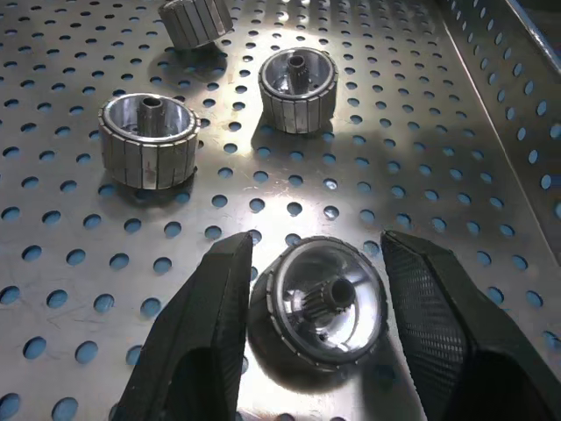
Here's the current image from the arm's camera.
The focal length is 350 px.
Of the metal roller at (324, 302) and the spot at (469, 214), the shallower in depth is the metal roller at (324, 302).
From the lens, the spot at (59, 110) is about 6.4 in away.
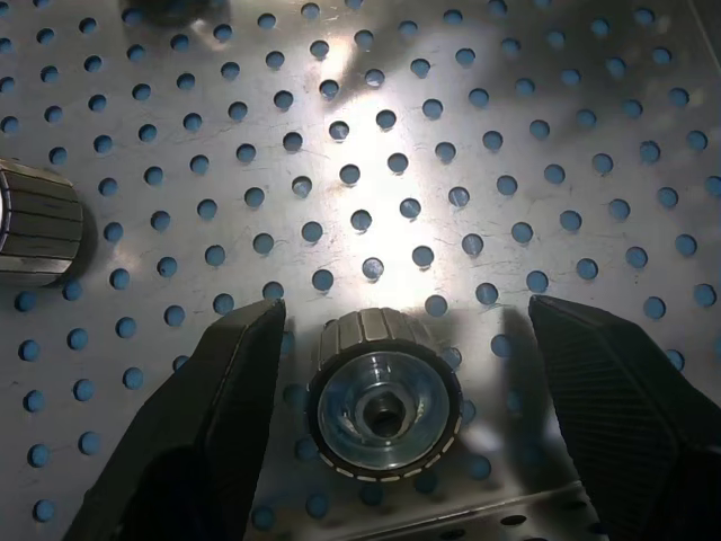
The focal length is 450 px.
Of the spot at (558, 397) and the spot at (52, 232), the shallower in depth is the spot at (558, 397).
From the lens, the metal roller at (384, 408) is about 3.6 in away.
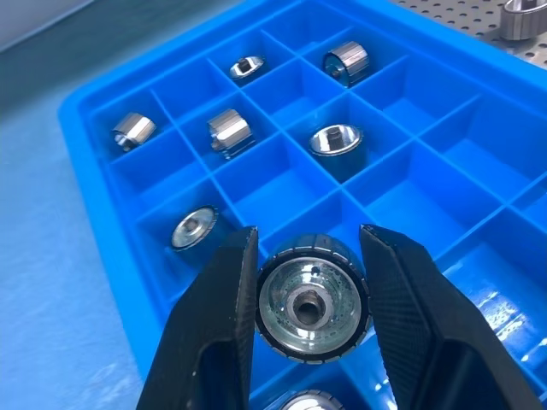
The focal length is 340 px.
Of the spot at (526, 82) and the roller at (311, 308), the shallower in depth is the roller at (311, 308).
From the lens, the spot at (260, 207) is about 8.5 in away.
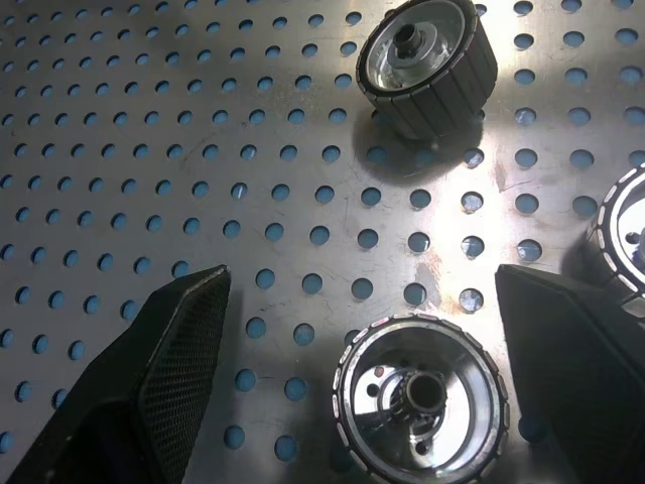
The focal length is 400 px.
Of the spot at (505, 329) and the spot at (96, 330), the shallower in depth is the spot at (505, 329).
From the lens, the metal roller at (420, 399) is about 3.2 in away.
